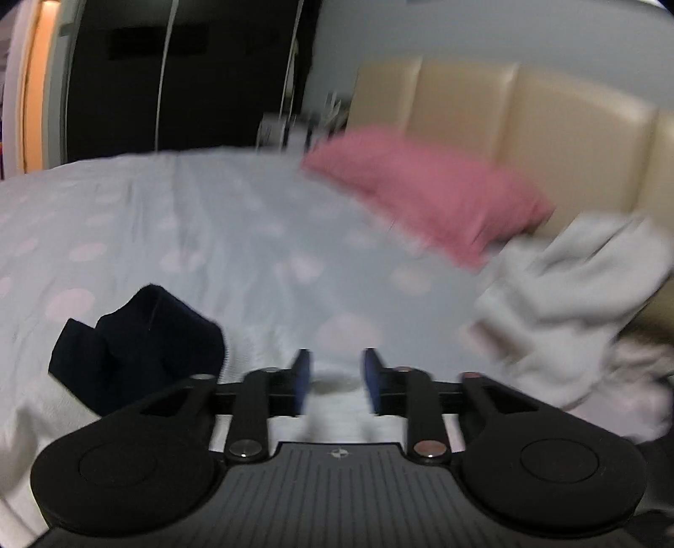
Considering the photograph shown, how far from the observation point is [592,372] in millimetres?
278

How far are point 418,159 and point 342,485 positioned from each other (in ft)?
2.599

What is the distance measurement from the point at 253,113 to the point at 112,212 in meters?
1.721

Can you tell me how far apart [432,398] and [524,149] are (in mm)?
934

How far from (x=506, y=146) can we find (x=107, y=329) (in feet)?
3.333

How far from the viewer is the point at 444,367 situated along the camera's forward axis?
315 mm

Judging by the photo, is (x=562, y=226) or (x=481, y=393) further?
(x=562, y=226)

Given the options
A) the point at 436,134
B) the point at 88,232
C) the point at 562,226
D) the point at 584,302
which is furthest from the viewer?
the point at 436,134

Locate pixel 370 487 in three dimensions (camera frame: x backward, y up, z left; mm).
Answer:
(-49, -38, -6)

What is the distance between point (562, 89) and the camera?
0.583 metres

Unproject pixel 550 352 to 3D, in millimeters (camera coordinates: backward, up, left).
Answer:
(-292, -81, -240)

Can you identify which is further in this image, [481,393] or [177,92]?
[177,92]

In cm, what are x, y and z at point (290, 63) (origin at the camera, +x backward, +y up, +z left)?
(-181.0, 153.1, 34.4)

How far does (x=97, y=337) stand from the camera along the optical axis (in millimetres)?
188

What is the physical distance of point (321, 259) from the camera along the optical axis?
483mm

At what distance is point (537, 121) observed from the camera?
683 millimetres

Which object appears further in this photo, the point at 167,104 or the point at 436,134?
the point at 167,104

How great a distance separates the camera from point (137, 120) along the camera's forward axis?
1523 millimetres

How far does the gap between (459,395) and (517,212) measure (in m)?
0.728

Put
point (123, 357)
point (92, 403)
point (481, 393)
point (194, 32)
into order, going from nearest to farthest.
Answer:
point (481, 393)
point (92, 403)
point (123, 357)
point (194, 32)

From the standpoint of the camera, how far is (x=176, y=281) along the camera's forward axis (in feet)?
1.200

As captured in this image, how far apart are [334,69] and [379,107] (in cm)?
70.9

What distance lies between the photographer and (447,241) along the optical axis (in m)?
0.610
